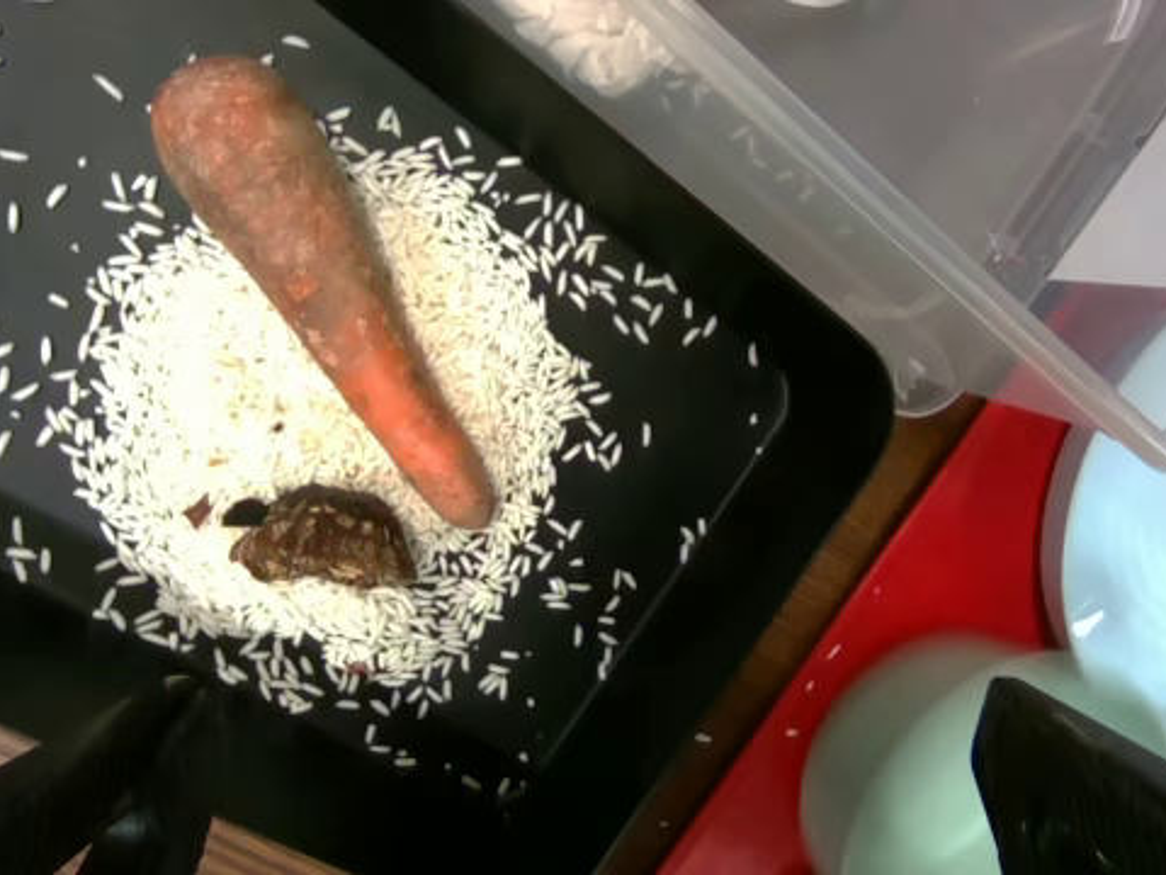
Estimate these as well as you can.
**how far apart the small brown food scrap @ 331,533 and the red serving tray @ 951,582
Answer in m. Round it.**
0.20 m

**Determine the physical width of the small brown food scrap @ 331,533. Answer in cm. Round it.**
2 cm

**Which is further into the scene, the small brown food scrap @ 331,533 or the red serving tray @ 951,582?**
the red serving tray

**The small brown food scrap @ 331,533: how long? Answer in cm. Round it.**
4 cm

